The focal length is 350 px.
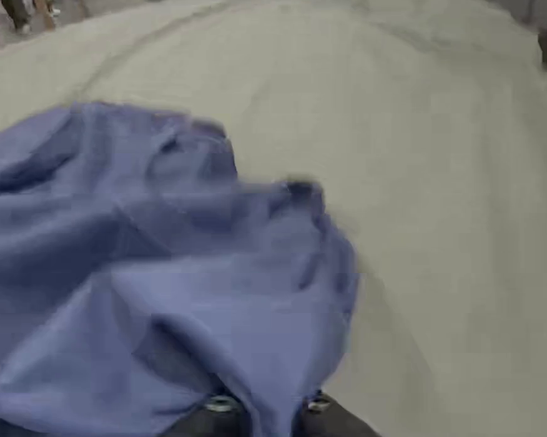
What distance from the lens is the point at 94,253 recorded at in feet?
0.57

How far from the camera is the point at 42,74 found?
1.522ft

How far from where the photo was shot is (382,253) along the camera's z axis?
18.5 centimetres

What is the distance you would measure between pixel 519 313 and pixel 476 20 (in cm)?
57.0

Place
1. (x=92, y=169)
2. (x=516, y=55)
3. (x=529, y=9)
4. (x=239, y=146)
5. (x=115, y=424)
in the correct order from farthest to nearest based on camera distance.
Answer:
(x=529, y=9)
(x=516, y=55)
(x=239, y=146)
(x=92, y=169)
(x=115, y=424)

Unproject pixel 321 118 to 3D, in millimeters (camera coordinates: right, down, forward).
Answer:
(39, -81, 278)

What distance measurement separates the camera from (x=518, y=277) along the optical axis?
6.56 inches

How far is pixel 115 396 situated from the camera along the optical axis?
11.0 cm

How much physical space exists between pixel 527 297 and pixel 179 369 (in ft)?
0.58

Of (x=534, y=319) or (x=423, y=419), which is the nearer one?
(x=423, y=419)

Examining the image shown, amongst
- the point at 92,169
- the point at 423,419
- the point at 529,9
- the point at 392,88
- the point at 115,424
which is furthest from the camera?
the point at 529,9

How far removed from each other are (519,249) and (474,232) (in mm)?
31

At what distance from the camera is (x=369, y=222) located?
0.661ft

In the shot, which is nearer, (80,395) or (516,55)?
(80,395)

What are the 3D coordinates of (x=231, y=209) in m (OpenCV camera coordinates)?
(-0.020, -0.004, 0.165)

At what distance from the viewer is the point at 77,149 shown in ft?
0.76

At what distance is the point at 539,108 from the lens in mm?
289

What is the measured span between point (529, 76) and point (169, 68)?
43.8 centimetres

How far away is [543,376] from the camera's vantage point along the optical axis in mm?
128

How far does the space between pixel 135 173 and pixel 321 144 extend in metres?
0.13

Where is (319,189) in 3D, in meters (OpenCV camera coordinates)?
(0.027, -0.017, 0.207)

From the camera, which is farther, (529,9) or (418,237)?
(529,9)

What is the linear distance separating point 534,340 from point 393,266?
3.42 inches
